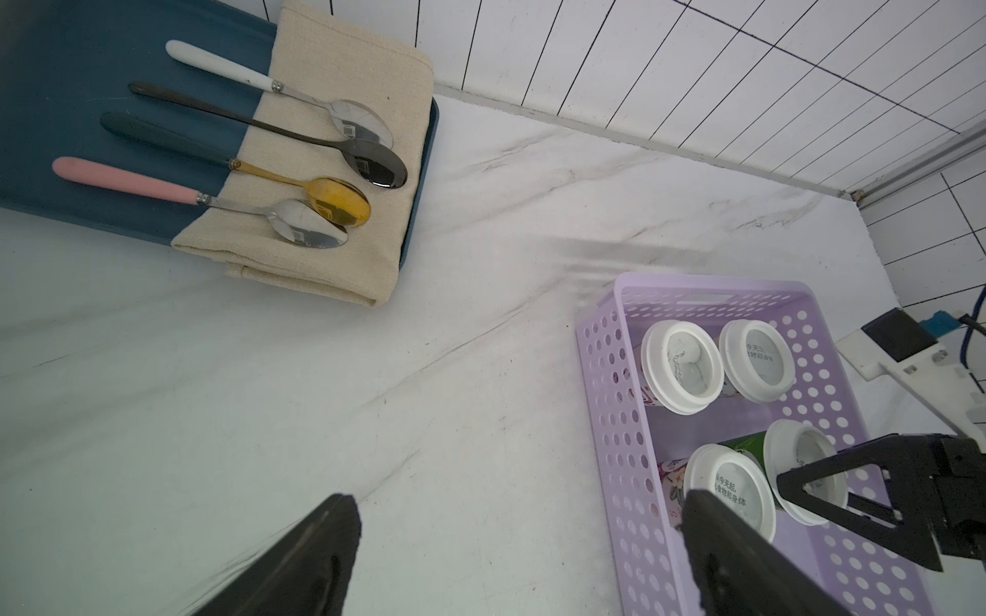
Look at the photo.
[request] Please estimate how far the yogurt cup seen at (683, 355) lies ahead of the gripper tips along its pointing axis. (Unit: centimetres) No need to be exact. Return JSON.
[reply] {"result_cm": 18}
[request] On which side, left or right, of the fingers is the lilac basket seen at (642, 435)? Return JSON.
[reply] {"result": "right"}
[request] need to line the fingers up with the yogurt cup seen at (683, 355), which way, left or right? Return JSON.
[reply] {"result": "right"}
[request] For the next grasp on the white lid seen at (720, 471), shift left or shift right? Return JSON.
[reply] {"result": "right"}
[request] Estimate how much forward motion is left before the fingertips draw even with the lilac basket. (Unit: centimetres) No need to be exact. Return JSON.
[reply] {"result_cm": 12}
